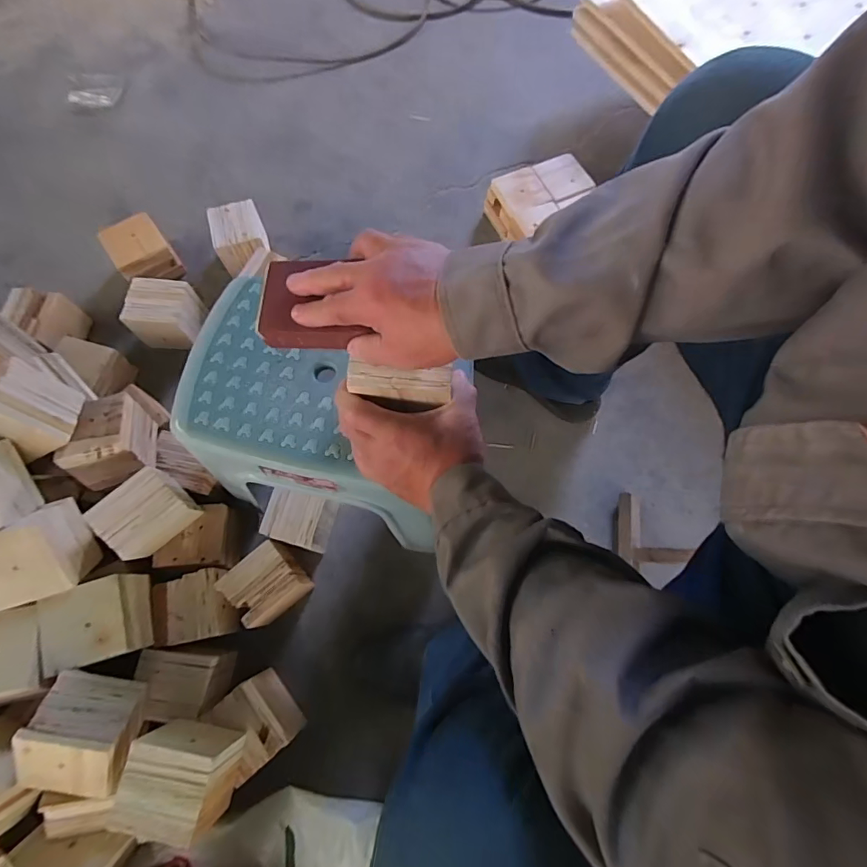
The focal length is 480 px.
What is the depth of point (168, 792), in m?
0.493
